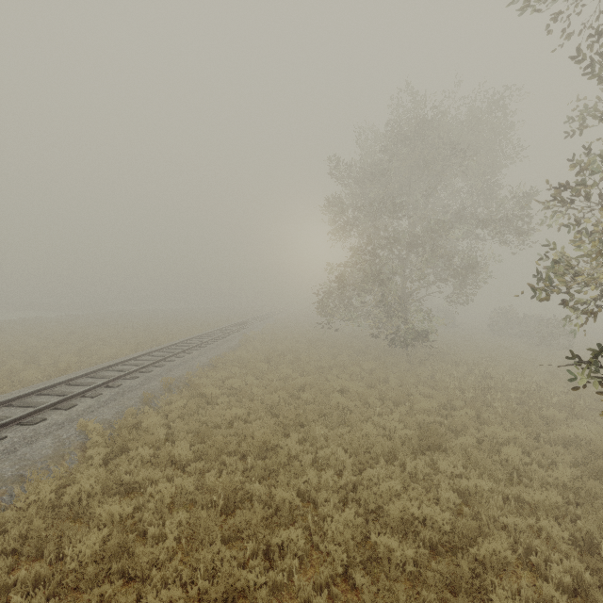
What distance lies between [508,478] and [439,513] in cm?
314

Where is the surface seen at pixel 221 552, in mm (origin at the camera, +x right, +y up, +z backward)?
(-1302, -4106, -4930)

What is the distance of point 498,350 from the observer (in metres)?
24.0

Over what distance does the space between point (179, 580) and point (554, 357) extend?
85.9 ft

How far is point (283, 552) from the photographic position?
5191mm

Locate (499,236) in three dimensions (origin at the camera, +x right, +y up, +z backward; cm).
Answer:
(1139, 376, -1731)

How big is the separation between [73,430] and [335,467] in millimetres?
7159

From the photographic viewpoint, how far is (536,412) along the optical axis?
10625mm

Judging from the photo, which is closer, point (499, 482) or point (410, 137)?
point (499, 482)

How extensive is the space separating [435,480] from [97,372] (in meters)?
13.4

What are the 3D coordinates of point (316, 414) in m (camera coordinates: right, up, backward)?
(0.50, -3.82, -10.24)

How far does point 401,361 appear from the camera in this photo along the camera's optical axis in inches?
736

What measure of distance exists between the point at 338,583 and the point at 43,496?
5.49 m

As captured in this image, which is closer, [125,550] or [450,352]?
[125,550]

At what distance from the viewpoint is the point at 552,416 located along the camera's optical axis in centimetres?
1037

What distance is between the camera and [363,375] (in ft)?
50.9

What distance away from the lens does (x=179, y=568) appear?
14.9 ft

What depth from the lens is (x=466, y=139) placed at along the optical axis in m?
18.9

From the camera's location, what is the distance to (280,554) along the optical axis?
515cm

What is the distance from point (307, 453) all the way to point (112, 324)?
31121mm

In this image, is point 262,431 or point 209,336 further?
point 209,336

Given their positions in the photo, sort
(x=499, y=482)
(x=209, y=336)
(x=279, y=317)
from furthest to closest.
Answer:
1. (x=279, y=317)
2. (x=209, y=336)
3. (x=499, y=482)

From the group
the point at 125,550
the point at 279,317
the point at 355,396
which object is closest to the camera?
the point at 125,550
